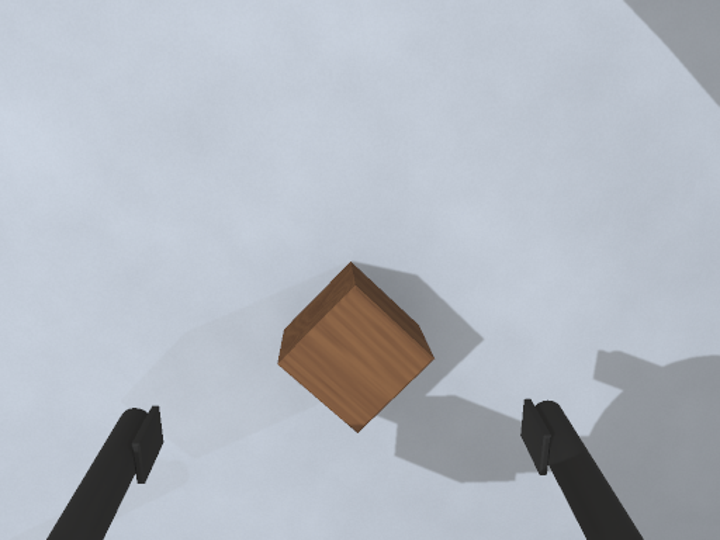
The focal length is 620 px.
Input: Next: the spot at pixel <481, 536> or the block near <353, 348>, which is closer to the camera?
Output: The block near <353, 348>.
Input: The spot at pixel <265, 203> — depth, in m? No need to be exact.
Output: 0.21 meters.
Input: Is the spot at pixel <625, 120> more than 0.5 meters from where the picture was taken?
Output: Nope.
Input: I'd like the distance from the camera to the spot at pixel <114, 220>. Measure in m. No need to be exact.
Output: 0.21 meters.
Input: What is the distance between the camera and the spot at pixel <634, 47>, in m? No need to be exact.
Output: 0.20 meters.
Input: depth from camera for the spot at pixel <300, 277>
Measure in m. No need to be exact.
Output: 0.22 meters.
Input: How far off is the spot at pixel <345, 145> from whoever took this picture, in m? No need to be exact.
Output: 0.21 meters.
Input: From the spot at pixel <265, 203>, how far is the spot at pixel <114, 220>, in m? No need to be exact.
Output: 0.05 meters.
